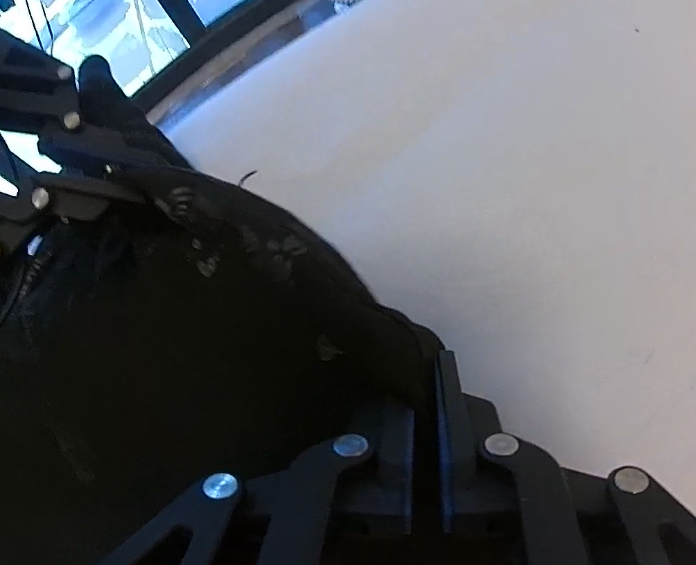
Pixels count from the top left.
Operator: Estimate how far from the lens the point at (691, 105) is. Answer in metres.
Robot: Roughly 0.171 metres
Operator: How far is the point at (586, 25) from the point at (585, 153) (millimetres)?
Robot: Roughly 114 millimetres
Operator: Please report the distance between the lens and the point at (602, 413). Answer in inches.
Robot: Roughly 5.7 inches
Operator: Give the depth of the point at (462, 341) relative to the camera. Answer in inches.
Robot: Roughly 6.8 inches
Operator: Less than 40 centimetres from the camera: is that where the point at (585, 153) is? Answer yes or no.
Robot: Yes
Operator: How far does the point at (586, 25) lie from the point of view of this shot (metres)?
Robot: Roughly 0.208 metres
